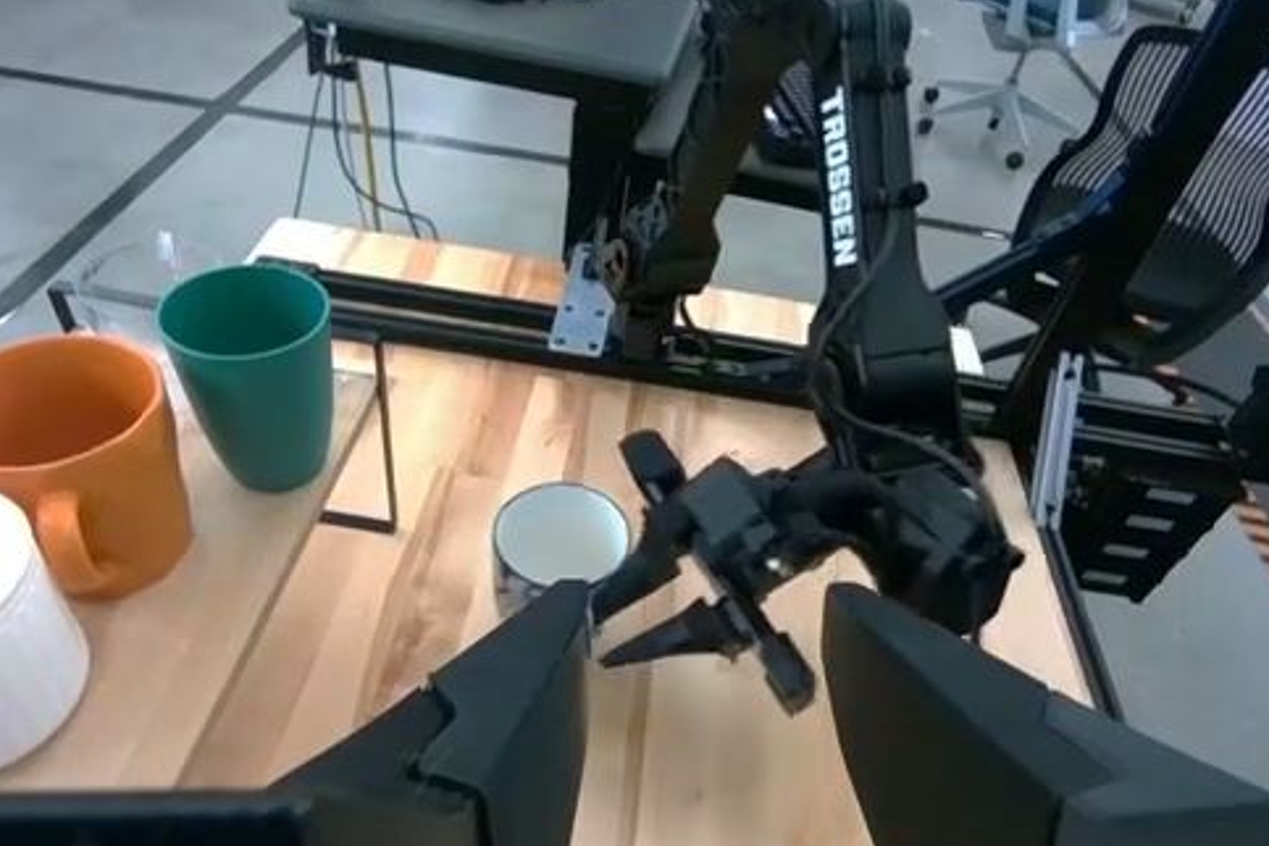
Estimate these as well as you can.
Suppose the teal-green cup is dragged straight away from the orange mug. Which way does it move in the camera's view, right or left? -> Right.
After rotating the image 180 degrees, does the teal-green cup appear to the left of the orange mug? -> Yes.
